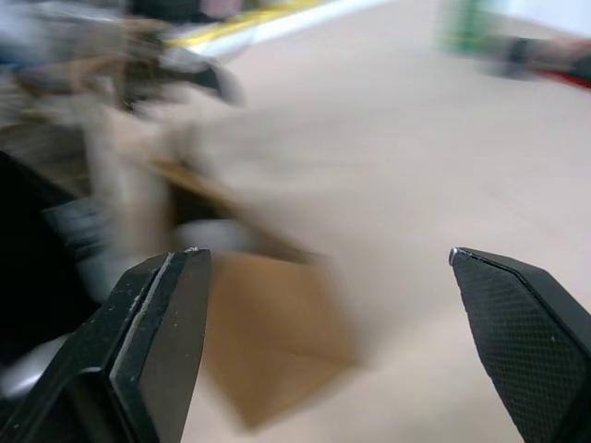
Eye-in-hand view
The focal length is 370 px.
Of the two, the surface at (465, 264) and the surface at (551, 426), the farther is the surface at (465, 264).
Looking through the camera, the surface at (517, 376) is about three inches away.
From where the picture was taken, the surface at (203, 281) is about four inches away.
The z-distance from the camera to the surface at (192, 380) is three inches.
